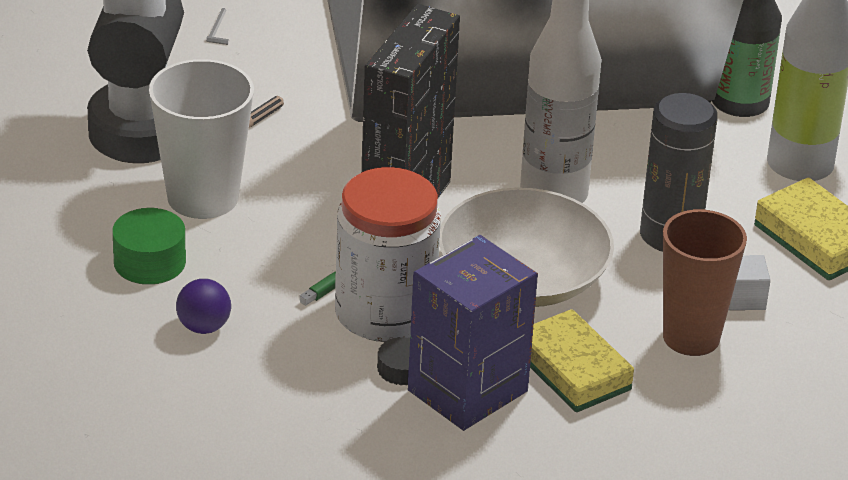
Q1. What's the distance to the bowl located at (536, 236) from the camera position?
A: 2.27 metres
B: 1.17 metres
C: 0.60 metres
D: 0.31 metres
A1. A

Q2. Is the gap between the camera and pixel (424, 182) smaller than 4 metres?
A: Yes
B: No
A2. A

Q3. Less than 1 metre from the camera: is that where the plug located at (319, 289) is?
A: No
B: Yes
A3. A

